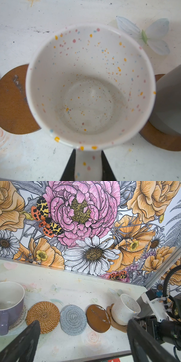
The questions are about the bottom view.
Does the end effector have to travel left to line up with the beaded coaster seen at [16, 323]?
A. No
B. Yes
B.
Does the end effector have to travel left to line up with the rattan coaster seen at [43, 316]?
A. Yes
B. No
A.
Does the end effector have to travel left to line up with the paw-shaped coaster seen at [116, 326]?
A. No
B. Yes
A.
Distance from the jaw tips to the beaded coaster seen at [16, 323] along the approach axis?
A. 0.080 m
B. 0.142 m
B.
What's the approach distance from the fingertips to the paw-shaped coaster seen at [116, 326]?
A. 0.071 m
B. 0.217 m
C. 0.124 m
B.
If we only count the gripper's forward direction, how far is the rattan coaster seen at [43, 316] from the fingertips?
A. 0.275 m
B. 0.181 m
B.
